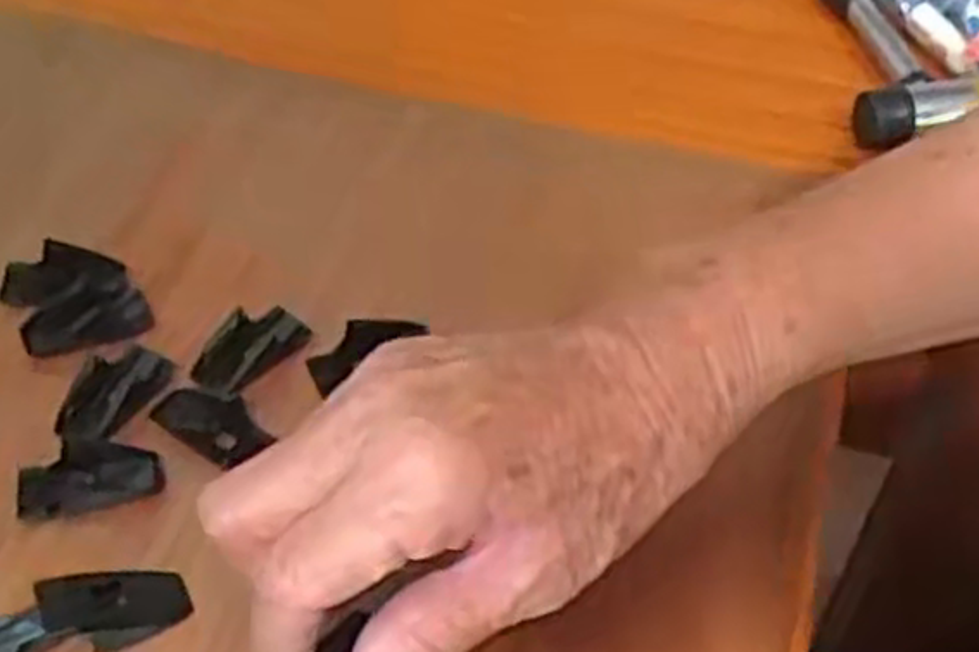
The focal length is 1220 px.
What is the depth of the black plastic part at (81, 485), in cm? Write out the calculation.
Endpoints: (17, 487), (164, 471)
Physical size ≈ 4.5 cm
Size in pixels = √((164 − 17)² + (487 − 471)²) = 148 px
Distance from the camera = focal length × physical size ÷ size in pixels = 1220 × 4.5 ÷ 148 = 37.1 cm
